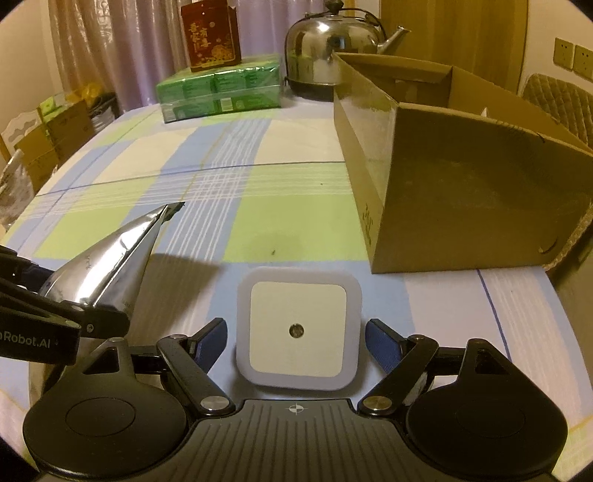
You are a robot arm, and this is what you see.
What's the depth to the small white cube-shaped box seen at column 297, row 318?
11.8 cm.
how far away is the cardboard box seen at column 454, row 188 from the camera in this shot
14.5 cm.
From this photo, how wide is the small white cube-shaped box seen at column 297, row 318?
5.4 cm.
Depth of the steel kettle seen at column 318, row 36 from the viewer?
44.5 cm.
